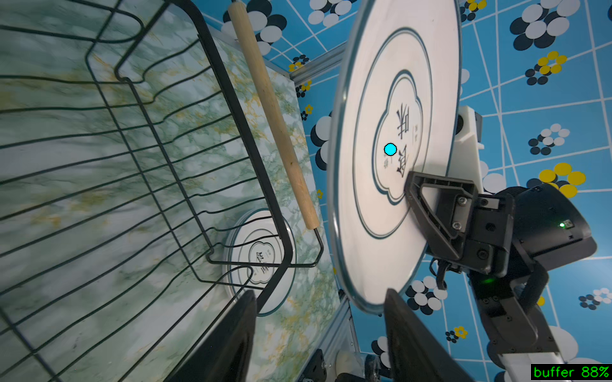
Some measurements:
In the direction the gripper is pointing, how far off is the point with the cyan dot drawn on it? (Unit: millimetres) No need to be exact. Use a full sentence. The approach depth from the fingertips to the point with the cyan dot drawn on it is about 64 millimetres.
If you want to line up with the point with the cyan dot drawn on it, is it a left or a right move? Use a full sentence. The point with the cyan dot drawn on it lies to the gripper's right.
